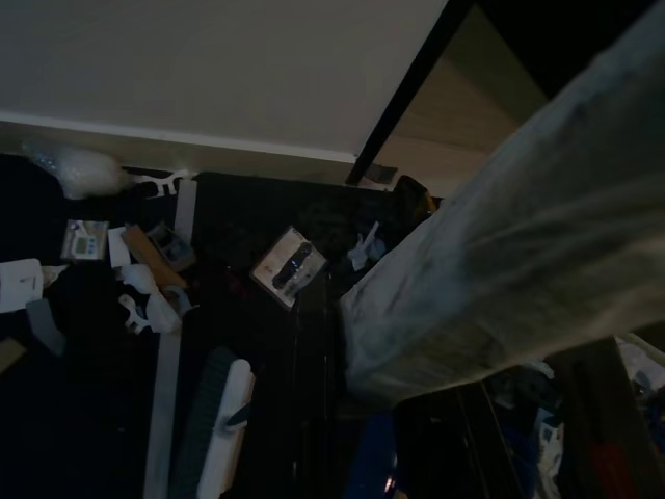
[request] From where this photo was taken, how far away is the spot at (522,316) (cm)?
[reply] 5.8
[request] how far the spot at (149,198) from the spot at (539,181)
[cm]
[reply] 66.5
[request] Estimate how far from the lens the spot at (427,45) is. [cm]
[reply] 50.2
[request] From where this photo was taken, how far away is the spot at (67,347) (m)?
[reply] 0.539
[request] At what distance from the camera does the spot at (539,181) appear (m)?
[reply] 0.051
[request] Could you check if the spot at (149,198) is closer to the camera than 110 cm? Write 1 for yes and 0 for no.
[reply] 1
